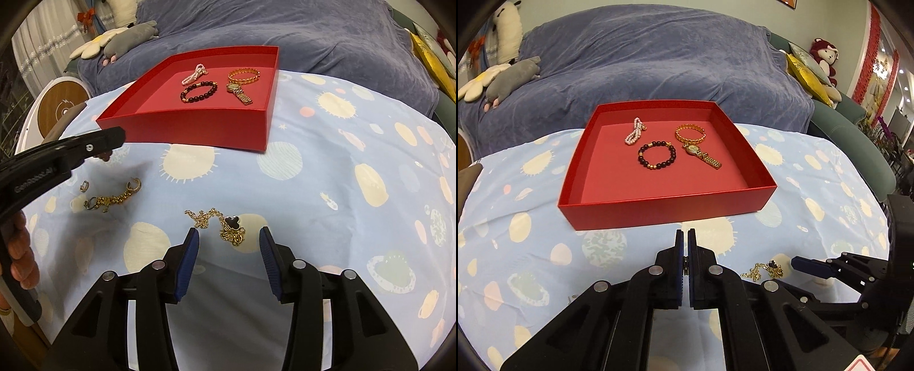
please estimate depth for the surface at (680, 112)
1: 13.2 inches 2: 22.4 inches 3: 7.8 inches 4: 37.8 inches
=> 1
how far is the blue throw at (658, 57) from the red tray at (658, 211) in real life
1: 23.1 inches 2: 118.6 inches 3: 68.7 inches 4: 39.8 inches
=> 4
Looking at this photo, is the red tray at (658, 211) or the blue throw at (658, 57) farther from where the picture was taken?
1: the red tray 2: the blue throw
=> 2
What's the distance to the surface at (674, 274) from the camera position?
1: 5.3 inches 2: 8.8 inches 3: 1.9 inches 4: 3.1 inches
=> 4
